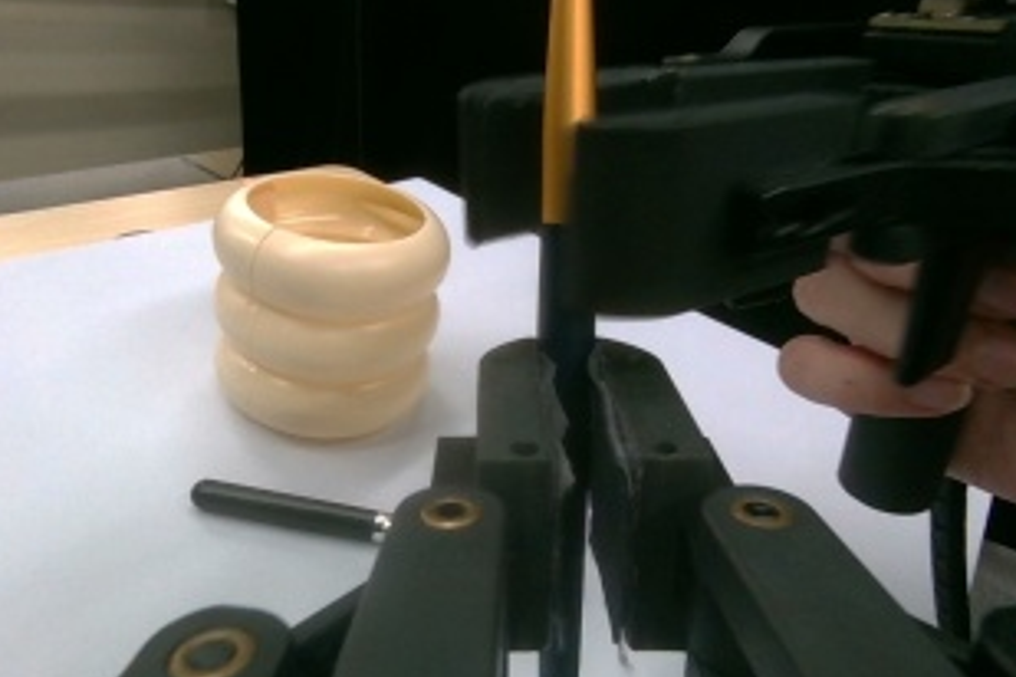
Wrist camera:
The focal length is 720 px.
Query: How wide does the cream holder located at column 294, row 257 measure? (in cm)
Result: 10 centimeters.
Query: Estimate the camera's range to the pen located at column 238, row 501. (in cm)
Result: 28 centimeters.
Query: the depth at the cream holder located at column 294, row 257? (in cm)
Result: 28 centimeters.
